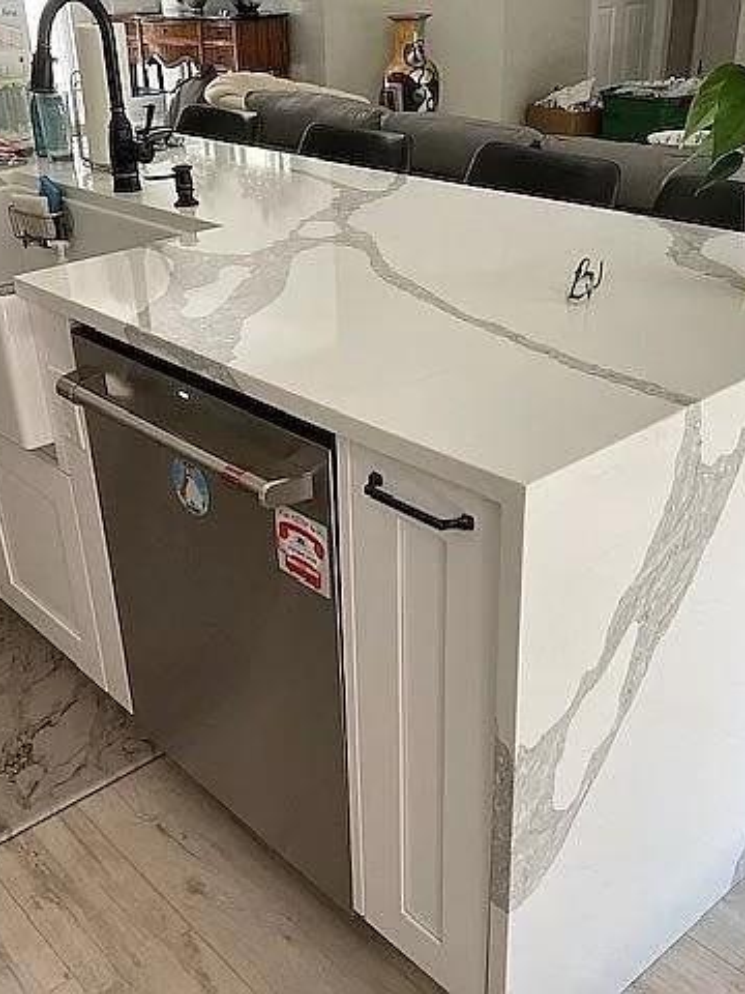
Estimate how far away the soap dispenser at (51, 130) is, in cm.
252.0
